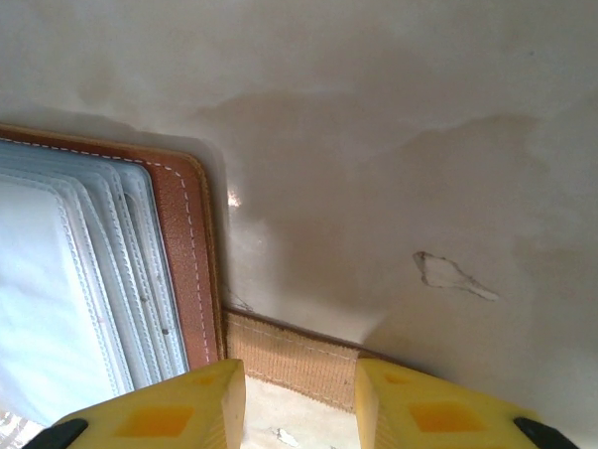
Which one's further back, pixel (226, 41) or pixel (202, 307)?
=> pixel (202, 307)
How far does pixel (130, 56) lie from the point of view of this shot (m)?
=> 0.075
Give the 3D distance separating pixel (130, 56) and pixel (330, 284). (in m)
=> 0.061
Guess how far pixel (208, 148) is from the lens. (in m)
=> 0.079
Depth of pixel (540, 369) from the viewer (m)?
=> 0.076
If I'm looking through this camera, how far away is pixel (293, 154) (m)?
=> 0.073
